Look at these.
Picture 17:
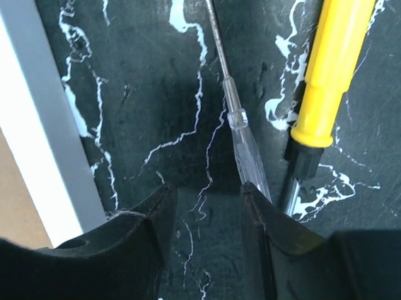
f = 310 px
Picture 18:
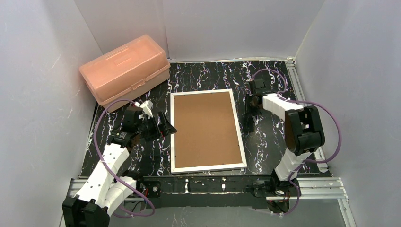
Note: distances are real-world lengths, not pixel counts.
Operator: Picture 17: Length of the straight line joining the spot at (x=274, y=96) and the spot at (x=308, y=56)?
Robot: 23 millimetres
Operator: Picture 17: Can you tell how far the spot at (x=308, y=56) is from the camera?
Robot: 134 millimetres
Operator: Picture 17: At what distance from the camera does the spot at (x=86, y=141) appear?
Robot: 163 millimetres
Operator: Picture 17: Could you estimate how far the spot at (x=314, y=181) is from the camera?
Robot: 159 millimetres
